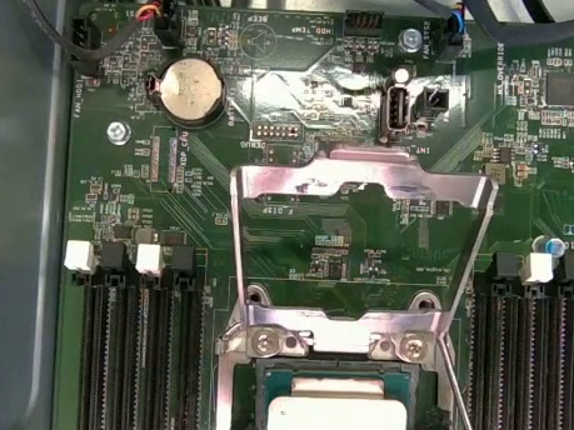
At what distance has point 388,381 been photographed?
15.0cm

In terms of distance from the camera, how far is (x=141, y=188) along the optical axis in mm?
164

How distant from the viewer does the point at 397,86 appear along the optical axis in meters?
0.150

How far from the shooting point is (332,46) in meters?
0.166

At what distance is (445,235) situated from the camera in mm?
161

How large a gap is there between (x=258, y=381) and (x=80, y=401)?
0.187 feet

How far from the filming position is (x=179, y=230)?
0.533ft

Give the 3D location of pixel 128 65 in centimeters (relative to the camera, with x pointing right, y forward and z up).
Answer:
(-5.2, 16.7, 4.9)

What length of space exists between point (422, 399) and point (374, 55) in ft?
0.373

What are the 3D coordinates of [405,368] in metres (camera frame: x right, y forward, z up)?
(0.038, 0.153, -0.048)

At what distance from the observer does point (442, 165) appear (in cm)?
16.3

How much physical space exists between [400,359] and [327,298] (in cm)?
3.0

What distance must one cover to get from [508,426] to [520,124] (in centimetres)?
9.9

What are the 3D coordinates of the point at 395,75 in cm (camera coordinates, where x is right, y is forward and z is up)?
(3.4, 15.3, 4.3)

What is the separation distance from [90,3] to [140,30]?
0.063 ft

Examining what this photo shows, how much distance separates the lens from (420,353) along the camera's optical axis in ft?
0.508

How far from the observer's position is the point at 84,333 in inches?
6.21

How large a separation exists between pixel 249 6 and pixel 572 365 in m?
0.165
